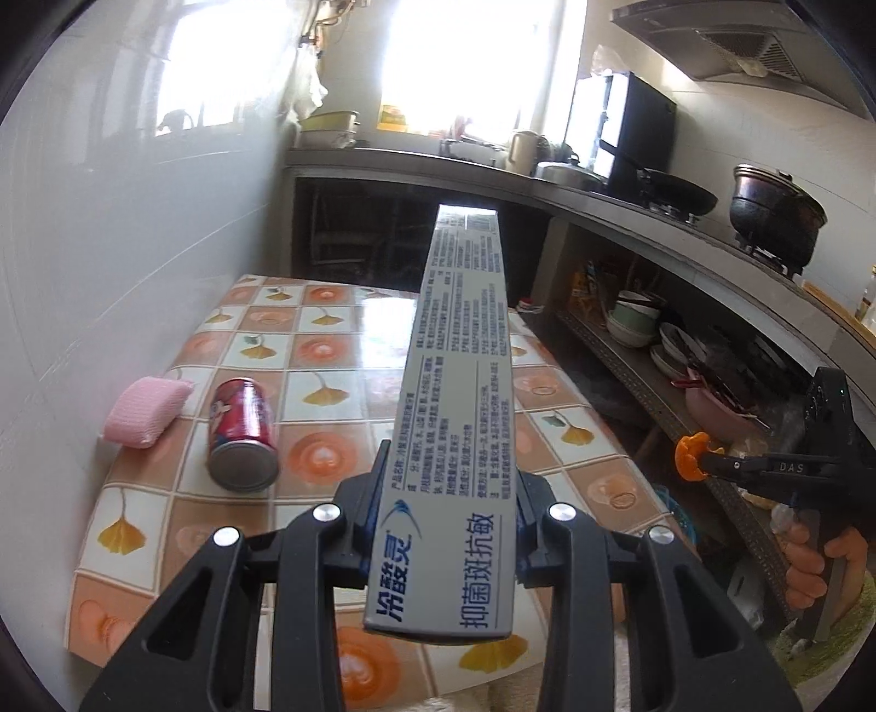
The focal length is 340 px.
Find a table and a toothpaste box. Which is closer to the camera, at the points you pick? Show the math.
Table: pixel (307, 351), depth ~ 45.7 cm
Toothpaste box: pixel (456, 417), depth ~ 9.6 cm
Compare the depths: 9.6 < 45.7
Answer: toothpaste box
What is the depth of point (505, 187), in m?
1.13
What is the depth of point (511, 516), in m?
0.08
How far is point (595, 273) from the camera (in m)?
1.06
